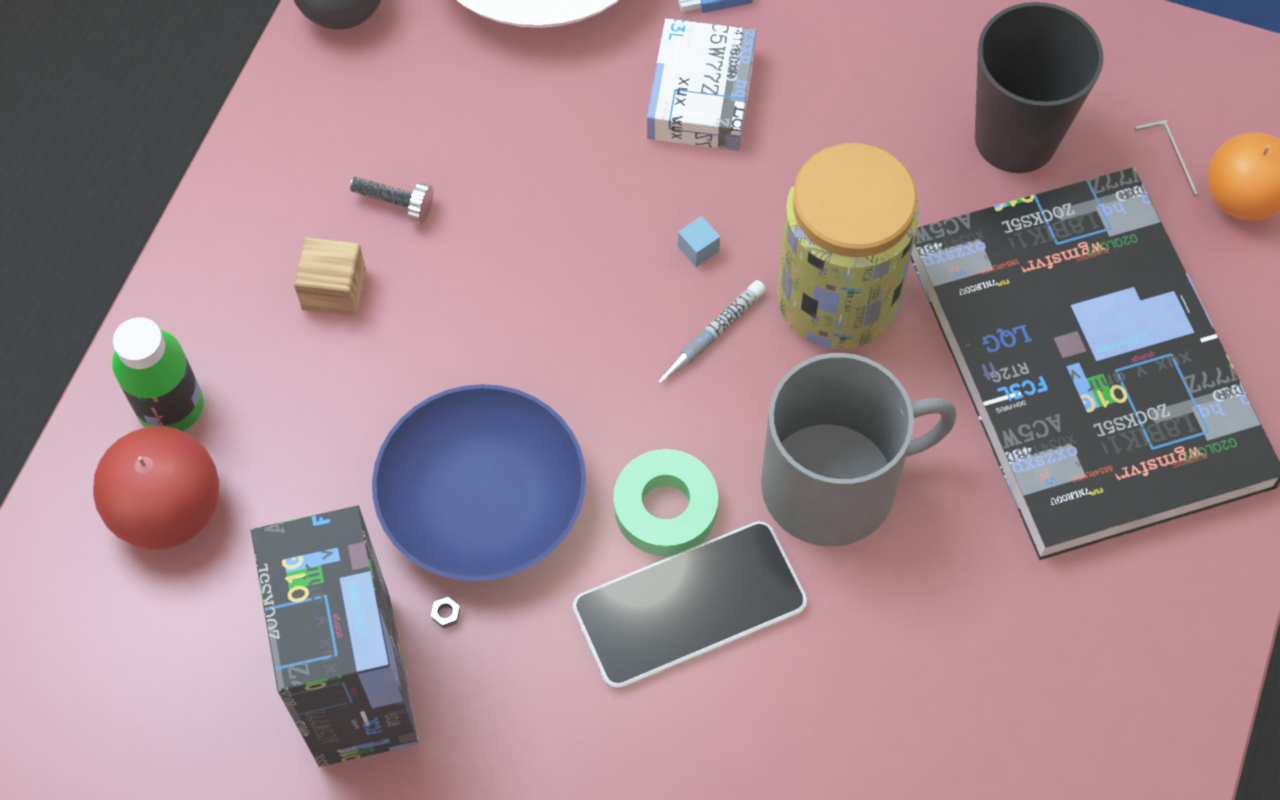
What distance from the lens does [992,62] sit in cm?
142.1

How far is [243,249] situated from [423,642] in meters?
0.322

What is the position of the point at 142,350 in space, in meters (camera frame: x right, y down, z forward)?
(-0.315, -0.031, 1.287)

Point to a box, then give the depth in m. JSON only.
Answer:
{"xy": [701, 84], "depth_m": 1.452}

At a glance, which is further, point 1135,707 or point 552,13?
point 552,13

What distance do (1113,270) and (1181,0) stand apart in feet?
2.114

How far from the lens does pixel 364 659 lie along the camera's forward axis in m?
1.134

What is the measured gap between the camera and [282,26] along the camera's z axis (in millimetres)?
1512

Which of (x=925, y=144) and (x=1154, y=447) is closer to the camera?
(x=1154, y=447)

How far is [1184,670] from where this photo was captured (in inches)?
50.83

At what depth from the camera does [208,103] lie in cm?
258.3

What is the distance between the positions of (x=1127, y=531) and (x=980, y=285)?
0.636ft

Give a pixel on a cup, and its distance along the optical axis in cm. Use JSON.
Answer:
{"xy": [1033, 70], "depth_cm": 144.1}

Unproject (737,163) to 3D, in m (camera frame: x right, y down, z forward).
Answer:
(0.070, -0.169, 1.458)

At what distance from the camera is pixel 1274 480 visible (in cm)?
133.4

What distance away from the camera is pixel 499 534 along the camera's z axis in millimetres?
1330

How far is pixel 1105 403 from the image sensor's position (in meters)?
1.347

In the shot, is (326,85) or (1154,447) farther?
(326,85)

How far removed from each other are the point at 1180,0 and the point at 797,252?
0.804 meters
